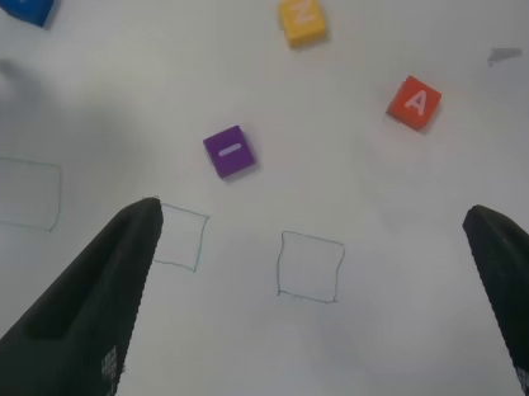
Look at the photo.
The matte purple cube lies at roughly 31 centimetres from the camera.
The distance of the matte purple cube seen at (x=231, y=159) from the block seen at (x=412, y=107) is about 14 centimetres.
The distance from the camera to the block seen at (x=412, y=107) is 31 centimetres.
A grasp on the block seen at (x=412, y=107) requires a jaw opening of about 3 centimetres.
